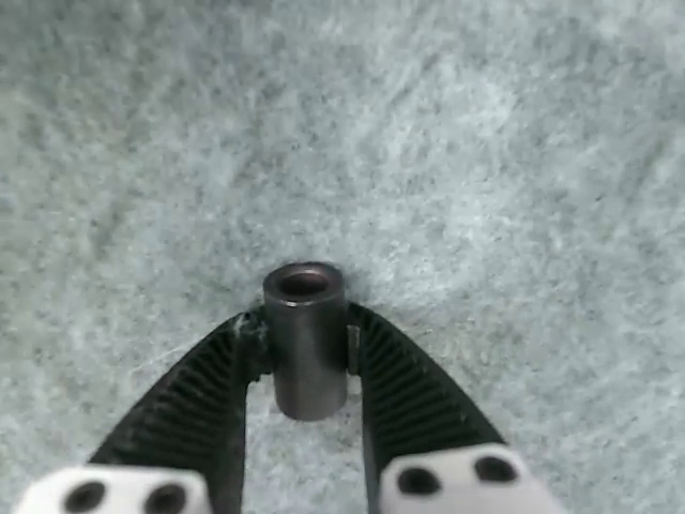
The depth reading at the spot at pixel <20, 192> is 10.0 cm.
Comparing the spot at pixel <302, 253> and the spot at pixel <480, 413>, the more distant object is the spot at pixel <302, 253>.
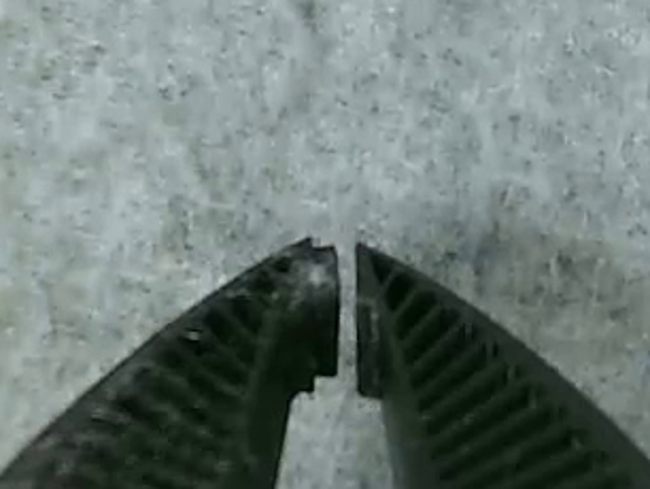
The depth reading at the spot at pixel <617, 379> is 14.2 cm.
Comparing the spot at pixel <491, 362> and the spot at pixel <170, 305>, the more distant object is the spot at pixel <170, 305>.
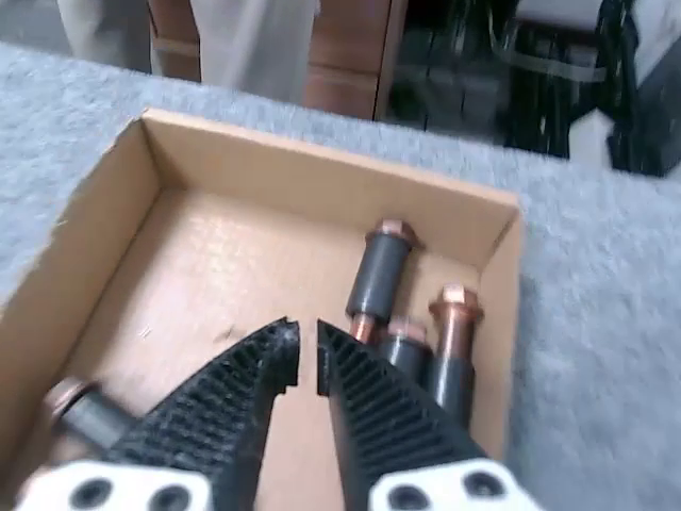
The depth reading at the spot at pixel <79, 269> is 17.2 cm.
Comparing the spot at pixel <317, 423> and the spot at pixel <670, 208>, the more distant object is the spot at pixel <670, 208>.
